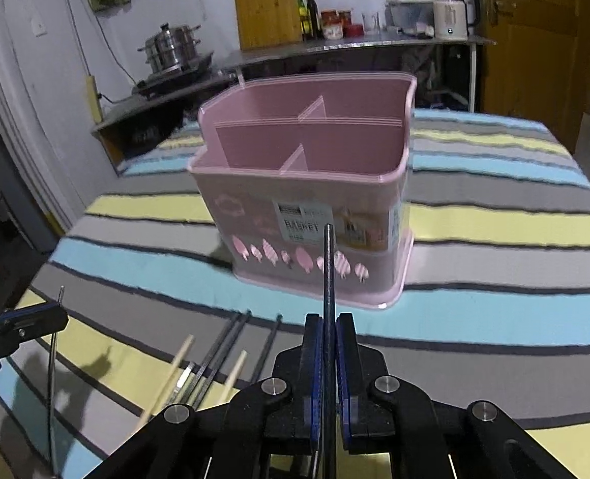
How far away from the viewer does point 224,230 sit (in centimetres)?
23.9

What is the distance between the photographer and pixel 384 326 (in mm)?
205

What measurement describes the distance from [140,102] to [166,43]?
0.288 m

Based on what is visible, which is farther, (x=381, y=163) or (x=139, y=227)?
(x=139, y=227)

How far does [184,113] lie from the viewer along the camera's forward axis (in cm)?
128.3

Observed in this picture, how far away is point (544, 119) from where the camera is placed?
124.8cm

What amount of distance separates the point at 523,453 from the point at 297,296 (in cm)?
20.4

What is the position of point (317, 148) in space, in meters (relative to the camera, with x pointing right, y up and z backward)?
(0.014, 0.060, -0.199)

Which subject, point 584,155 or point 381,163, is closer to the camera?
point 381,163

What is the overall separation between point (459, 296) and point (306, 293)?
0.381ft

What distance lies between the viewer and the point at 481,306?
0.193 metres

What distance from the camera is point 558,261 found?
194 mm

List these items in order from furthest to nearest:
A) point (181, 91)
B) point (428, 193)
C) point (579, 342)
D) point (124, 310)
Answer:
point (181, 91)
point (428, 193)
point (124, 310)
point (579, 342)

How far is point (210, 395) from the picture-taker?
0.195 m

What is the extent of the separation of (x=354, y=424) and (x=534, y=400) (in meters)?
0.158

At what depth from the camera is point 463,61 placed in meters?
1.185

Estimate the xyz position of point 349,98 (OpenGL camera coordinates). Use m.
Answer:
(0.038, 0.104, -0.212)
